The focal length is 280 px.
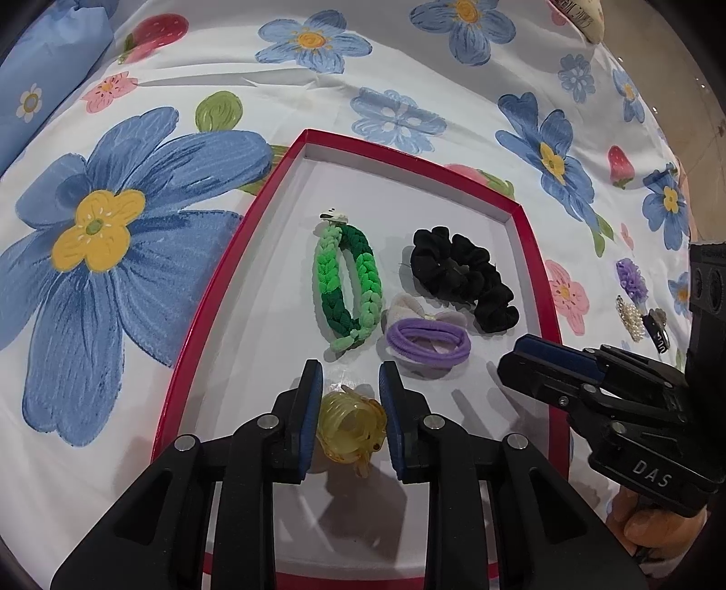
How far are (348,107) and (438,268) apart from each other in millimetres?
219

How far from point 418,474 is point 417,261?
12.8cm

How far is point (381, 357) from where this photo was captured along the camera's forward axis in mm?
150

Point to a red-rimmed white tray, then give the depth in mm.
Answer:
[254,226], 156 mm

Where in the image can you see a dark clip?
(657, 327)

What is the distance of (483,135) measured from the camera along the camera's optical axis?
30.0 cm

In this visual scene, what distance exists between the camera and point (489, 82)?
29.6 cm

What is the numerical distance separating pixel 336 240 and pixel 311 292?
0.127ft

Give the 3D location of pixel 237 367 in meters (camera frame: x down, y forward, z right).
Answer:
(0.034, 0.129, -0.056)

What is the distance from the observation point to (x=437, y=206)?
228mm

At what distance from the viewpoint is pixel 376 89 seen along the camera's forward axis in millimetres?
263

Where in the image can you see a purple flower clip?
(630,277)

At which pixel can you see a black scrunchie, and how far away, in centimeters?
[462,277], 16.9 centimeters

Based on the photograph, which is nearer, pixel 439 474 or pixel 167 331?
pixel 439 474

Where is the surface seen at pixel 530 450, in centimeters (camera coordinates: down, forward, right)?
(4.5, 6.1, 5.3)

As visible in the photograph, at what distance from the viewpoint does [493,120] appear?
1.060ft

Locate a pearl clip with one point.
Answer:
(631,317)

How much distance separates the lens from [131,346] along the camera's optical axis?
0.112 metres

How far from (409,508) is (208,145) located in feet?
0.939

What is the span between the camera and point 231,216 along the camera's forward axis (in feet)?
0.536

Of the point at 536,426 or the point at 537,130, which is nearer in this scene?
the point at 536,426

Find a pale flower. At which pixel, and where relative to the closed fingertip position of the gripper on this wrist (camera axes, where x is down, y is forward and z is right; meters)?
[429, 341], offset (-0.011, 0.021, 0.045)

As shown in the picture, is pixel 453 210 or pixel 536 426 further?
pixel 453 210
